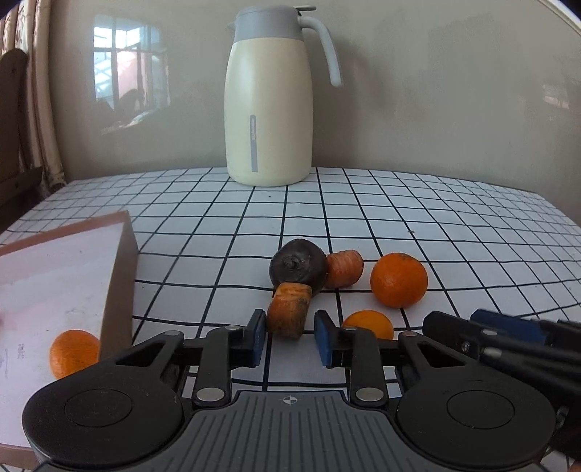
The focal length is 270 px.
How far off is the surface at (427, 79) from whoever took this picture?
39.0 centimeters
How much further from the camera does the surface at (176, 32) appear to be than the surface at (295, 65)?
5.0 centimeters
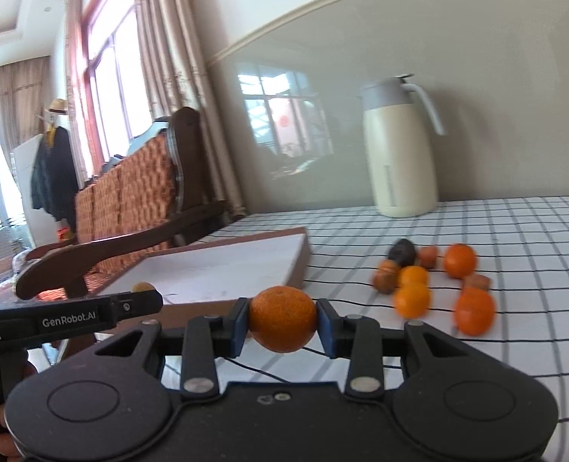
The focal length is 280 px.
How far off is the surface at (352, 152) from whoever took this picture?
67.9 centimeters
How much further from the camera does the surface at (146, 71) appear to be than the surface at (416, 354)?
82.9 centimeters
